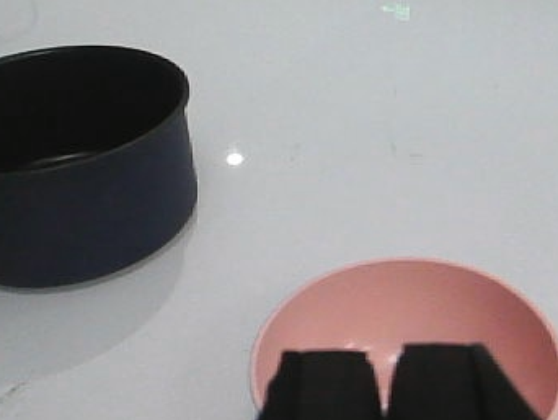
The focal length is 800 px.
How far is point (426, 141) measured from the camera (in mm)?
604

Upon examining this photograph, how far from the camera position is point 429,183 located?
55.5 cm

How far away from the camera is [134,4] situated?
0.896 meters

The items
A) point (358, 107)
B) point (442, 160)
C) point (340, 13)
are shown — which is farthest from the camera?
point (340, 13)

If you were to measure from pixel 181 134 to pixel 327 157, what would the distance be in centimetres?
13.1

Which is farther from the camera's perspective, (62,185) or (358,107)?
(358,107)

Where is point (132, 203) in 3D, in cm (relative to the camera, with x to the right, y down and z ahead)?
(-8.4, -0.4, 47.9)

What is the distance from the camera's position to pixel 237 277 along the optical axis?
1.598ft

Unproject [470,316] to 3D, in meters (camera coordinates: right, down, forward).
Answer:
(0.094, 0.052, 0.387)

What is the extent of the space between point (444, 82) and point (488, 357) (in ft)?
1.977

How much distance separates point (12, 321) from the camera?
47.4 cm

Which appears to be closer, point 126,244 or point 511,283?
point 511,283

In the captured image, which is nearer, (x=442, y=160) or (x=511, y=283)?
(x=511, y=283)

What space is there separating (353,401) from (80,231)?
0.392 m

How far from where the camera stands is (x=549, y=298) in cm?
44.8

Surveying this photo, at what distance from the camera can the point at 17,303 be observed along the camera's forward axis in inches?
19.16

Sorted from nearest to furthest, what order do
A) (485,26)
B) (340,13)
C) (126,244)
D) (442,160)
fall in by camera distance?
(126,244)
(442,160)
(485,26)
(340,13)

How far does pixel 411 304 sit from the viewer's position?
398 mm

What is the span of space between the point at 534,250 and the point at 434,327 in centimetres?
12.3

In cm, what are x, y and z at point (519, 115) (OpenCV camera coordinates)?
(19.3, -7.6, 62.8)

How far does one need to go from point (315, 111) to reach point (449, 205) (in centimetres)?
16.9

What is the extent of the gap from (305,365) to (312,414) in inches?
0.46

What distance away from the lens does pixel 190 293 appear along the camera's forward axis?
1.569ft
